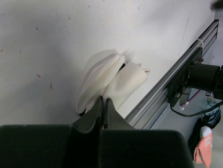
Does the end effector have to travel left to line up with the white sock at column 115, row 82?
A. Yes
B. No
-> B
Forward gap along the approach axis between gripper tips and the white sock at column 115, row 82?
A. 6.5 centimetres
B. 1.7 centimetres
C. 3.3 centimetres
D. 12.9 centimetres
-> B
